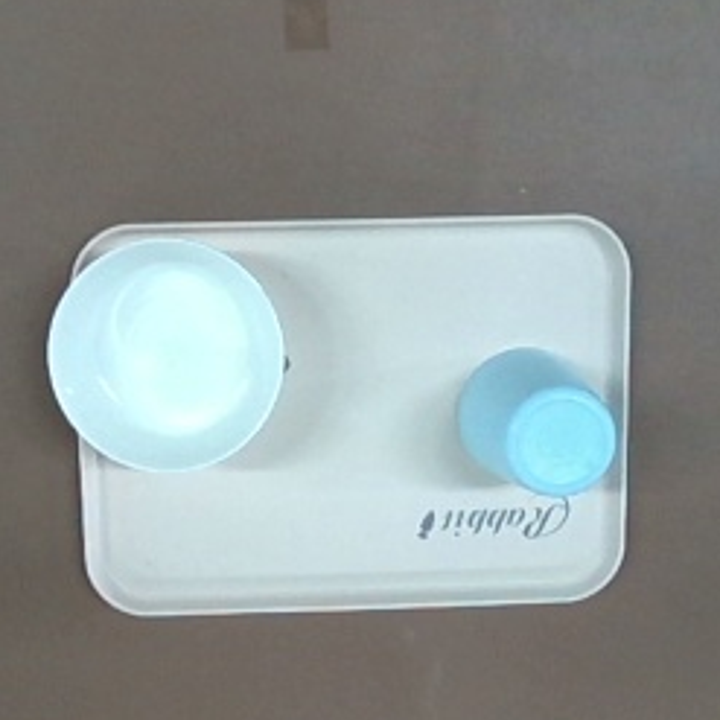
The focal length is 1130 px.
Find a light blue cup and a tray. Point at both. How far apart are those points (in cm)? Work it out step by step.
Light blue cup: at (537, 424), depth ≈ 54.9 cm
Tray: at (354, 502), depth ≈ 64.2 cm
Gap in the image plane ≈ 9.6 cm
Depth gap = 64.2 - 54.9 = 9.3 cm
Total distance = sqrt(gap in the image plane^2 + depth gap^2) = sqrt(9.6^2 + 9.3^2) = 13.4 cm
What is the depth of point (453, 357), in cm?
63.1
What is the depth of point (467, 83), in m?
0.609
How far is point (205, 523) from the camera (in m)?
0.641
